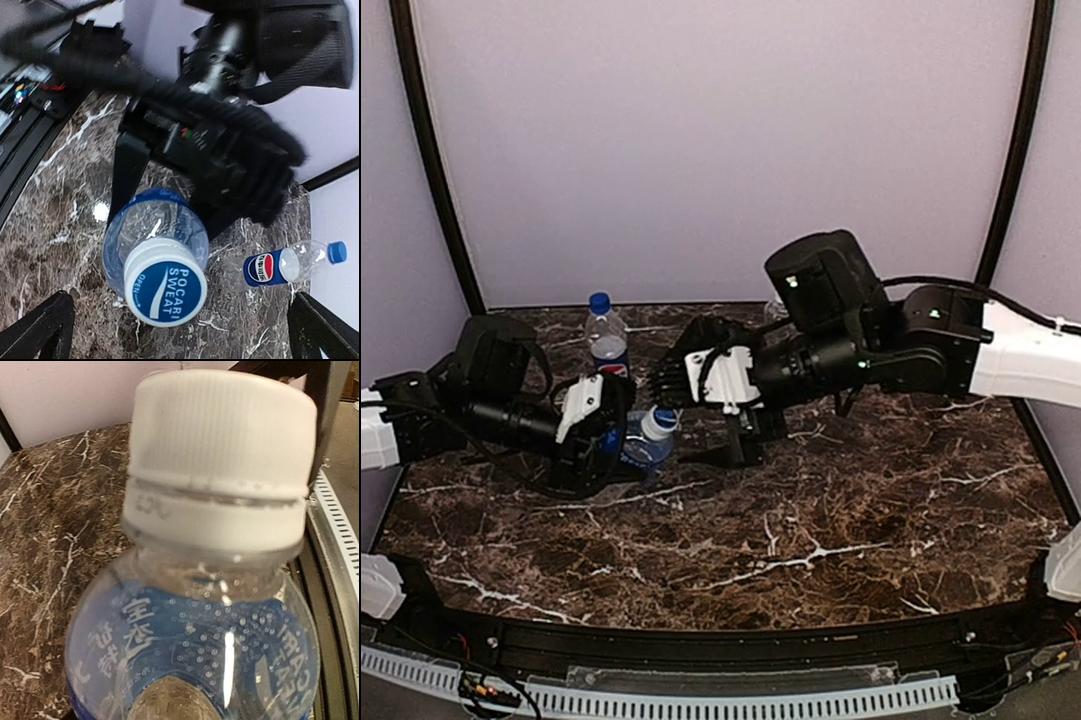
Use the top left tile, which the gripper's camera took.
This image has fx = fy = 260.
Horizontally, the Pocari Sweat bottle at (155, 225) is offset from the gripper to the left.
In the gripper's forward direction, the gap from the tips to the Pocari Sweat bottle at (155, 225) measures 38 mm.
